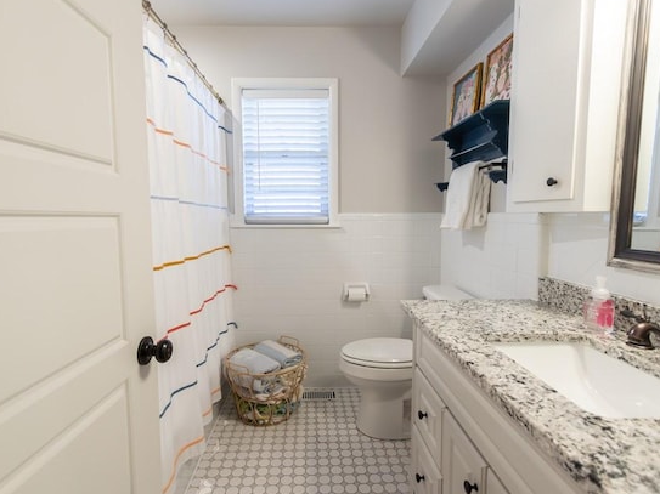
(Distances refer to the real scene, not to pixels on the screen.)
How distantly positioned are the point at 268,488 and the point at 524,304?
1.36m

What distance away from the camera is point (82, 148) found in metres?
0.59

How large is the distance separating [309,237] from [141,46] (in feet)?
5.07

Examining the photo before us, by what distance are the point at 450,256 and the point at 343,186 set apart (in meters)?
0.85

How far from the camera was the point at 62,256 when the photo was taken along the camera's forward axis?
0.54m

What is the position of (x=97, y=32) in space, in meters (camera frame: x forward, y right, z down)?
(0.64, -0.47, -0.44)

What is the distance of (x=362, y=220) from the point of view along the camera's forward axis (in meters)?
2.26

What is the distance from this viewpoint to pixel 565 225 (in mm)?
1192

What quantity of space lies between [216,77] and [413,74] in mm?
1307

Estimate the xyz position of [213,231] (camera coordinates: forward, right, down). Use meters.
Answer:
(1.84, -0.68, -0.09)

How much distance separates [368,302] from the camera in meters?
2.30

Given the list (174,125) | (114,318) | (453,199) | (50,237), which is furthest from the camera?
(453,199)

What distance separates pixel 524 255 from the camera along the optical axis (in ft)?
4.55

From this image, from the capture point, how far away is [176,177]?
135 centimetres

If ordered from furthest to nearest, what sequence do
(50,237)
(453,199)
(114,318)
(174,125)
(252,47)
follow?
(252,47) > (453,199) > (174,125) > (114,318) > (50,237)

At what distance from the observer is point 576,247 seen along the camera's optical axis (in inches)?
44.9

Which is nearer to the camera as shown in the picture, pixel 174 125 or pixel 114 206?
pixel 114 206

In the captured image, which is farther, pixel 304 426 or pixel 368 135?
pixel 368 135

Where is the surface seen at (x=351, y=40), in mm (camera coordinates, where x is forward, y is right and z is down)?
(2161, 138, -1367)

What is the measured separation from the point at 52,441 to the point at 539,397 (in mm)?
858

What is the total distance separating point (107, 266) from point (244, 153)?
1710mm

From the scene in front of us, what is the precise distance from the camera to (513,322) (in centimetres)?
104

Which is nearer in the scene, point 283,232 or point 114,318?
point 114,318
